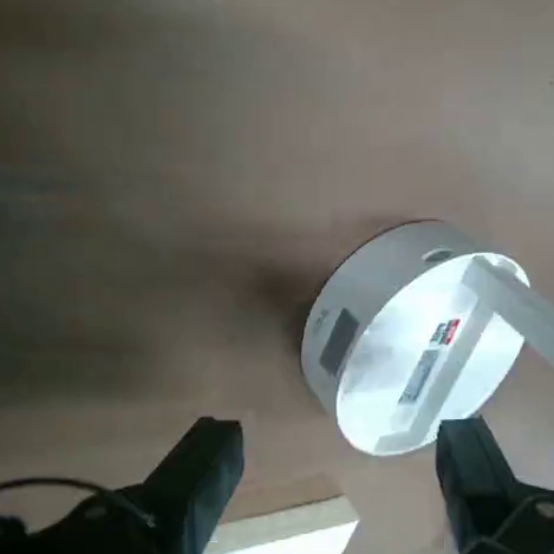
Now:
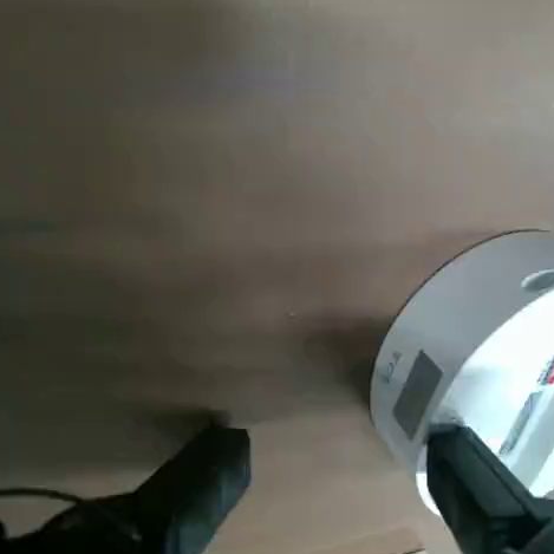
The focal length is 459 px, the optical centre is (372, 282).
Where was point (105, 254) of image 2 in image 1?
[91, 215]
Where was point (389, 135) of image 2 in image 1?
[323, 137]
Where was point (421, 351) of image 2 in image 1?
[343, 309]
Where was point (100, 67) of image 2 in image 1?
[102, 69]
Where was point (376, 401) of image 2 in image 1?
[306, 353]
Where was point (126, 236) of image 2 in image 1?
[110, 202]
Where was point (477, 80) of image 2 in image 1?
[393, 100]
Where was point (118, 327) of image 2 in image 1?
[95, 277]
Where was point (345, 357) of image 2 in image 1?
[281, 315]
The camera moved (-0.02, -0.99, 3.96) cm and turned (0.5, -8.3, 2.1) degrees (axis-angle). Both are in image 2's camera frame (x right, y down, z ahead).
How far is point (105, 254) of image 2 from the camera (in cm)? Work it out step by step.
In image 1: (91, 215)
Lens distortion: small
Corrected for the turn = (91, 215) rotated by (-0.5, 8.3, -2.1) degrees = (174, 232)
Disparity in x = 174 − 105 = 69 px
Pixels from centre = 174 − 372 = -198 px
Depth = (focal length × move right − pixels from centre × move ahead) ÷ disparity = (459 × (-0.02) − (-198) × 3.96) ÷ 69 = (-9.18 − (-784.08)) ÷ 69 = 774.9 ÷ 69 = 11.2 cm
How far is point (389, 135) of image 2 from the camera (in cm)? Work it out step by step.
In image 1: (323, 137)
Lens distortion: small
Corrected for the turn = (323, 137) rotated by (-0.5, 8.3, -2.1) degrees = (385, 143)
Disparity in y = 143 − 135 = 8 px, too small to triangulate
Depth by eye ≈ 13.3 cm
